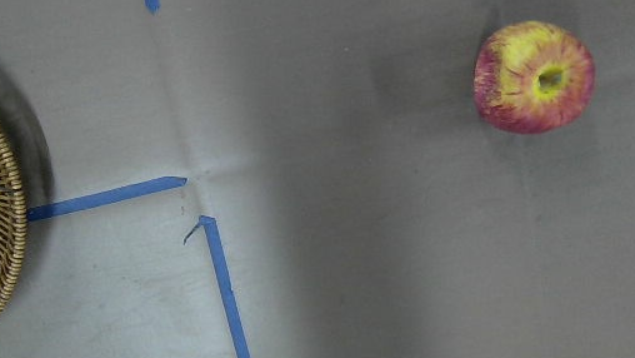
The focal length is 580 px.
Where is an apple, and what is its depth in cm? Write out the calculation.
Pixel: (534, 70)
Opposite edges: (534, 21), (534, 133)
Apparent span = 133 - 21 = 112 px
True span ~ 6.8 cm
Depth = focal length * true span / apparent span = 580 * 6.8 / 112 = 35.2 cm
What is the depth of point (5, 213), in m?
0.43
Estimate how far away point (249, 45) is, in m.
0.42
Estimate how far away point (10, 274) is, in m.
0.41
